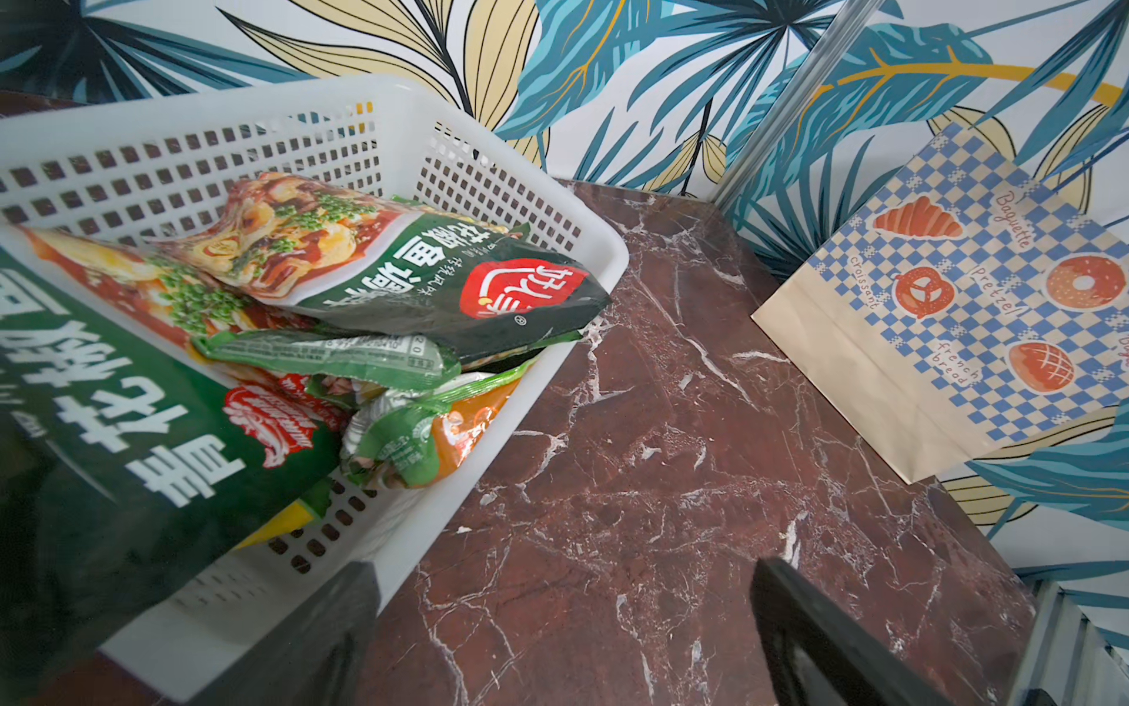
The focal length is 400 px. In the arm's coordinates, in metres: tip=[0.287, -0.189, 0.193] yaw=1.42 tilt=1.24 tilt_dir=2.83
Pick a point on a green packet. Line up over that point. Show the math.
Green packet: pixel (394, 361)
Spot straight below the gripper: (424, 663)
Offset right in the image ≈ -0.055 m
Offset up in the image ≈ 0.078 m
Image right, in the arm's axes = (cos(yaw), sin(yaw)) = (cos(1.42), sin(1.42)) = (0.150, 0.989)
Image up, in the arm's axes = (-sin(yaw), cos(yaw)) = (-0.989, 0.150)
Move = offset right × image right + offset up × image up = -0.055 × (0.150, 0.989) + 0.078 × (-0.989, 0.150) = (-0.085, -0.043) m
New position = tip + move = (0.287, -0.189) + (-0.085, -0.043) = (0.202, -0.232) m
Distance to move = √((-0.085)² + (-0.043)²) = 0.095 m
Already lined up (within 0.02 m)? 0.095 ≥ 0.02, so no
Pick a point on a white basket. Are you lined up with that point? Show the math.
White basket: pixel (119, 170)
Spot straight below the gripper: (424, 663)
Offset right in the image ≈ -0.222 m
Offset up in the image ≈ 0.186 m
Image right, in the arm's axes = (cos(yaw), sin(yaw)) = (cos(1.42), sin(1.42)) = (0.150, 0.989)
Image up, in the arm's axes = (-sin(yaw), cos(yaw)) = (-0.989, 0.150)
Move = offset right × image right + offset up × image up = -0.222 × (0.150, 0.989) + 0.186 × (-0.989, 0.150) = (-0.217, -0.192) m
New position = tip + move = (0.287, -0.189) + (-0.217, -0.192) = (0.070, -0.381) m
Distance to move = √((-0.217)² + (-0.192)²) = 0.290 m
Lined up (within 0.02 m)? 0.290 ≥ 0.02, so no
